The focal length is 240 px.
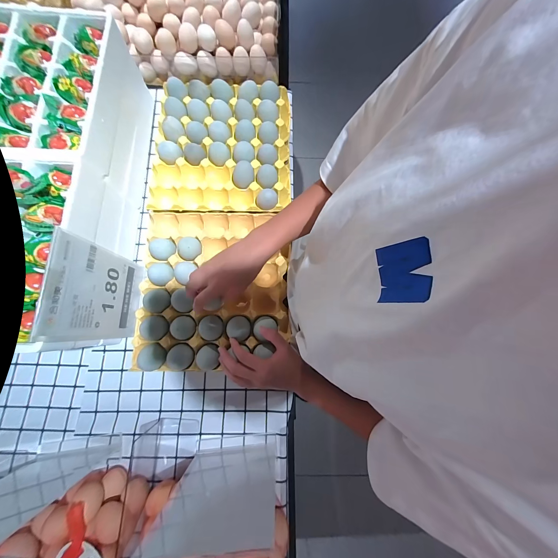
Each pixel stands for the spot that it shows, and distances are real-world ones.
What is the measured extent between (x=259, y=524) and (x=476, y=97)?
74.9cm

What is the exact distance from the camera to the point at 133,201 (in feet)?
1.758

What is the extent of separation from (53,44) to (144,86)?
6.50 inches

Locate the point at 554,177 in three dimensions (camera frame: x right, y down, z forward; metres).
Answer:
(0.144, -0.053, 0.126)

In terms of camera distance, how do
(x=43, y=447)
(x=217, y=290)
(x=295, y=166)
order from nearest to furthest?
(x=217, y=290), (x=43, y=447), (x=295, y=166)

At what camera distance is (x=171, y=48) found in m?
0.582

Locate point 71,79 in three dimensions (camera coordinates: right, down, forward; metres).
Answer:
(-0.350, -0.337, 0.406)

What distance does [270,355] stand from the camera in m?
0.396

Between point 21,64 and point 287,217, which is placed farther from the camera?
point 21,64

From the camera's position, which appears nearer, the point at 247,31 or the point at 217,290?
the point at 217,290

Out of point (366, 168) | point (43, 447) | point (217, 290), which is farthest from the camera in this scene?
point (43, 447)

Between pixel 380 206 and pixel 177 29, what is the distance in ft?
2.402

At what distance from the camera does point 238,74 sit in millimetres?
624

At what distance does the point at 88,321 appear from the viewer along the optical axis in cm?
37.2

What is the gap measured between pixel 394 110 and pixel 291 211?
17.7 cm

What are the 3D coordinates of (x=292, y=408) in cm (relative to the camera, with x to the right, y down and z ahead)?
(2.7, 25.6, 47.7)

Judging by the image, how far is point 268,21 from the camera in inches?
23.12

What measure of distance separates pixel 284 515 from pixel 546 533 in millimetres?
414

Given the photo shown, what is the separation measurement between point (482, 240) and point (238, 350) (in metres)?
0.333

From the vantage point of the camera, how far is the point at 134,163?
0.552 metres

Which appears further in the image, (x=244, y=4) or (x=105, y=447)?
(x=244, y=4)

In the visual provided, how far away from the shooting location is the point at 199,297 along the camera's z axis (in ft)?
1.163

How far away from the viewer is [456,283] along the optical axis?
0.520 ft
